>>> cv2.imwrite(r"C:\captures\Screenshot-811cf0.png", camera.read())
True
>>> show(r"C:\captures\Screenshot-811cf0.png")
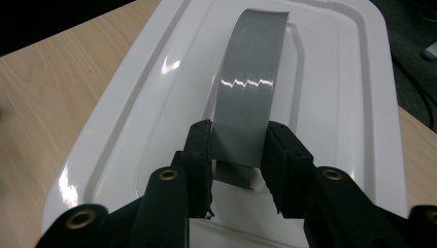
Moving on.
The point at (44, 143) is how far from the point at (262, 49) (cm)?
26.5
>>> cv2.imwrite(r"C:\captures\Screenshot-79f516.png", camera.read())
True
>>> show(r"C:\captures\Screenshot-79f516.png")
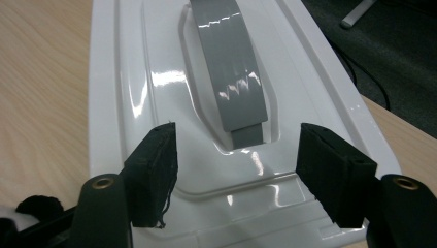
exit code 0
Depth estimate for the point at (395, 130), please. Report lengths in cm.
30.7
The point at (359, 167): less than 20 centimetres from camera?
Yes.
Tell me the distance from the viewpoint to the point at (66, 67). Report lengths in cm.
29.5
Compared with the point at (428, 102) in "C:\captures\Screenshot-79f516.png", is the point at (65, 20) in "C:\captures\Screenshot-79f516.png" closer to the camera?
Yes.
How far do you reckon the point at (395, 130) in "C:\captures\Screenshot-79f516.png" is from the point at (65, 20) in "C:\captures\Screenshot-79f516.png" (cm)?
50.2
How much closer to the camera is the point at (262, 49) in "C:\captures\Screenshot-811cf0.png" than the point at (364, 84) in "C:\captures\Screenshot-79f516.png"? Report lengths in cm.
110.5
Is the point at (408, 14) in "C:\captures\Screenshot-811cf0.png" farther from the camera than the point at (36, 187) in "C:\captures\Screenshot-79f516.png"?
Yes.
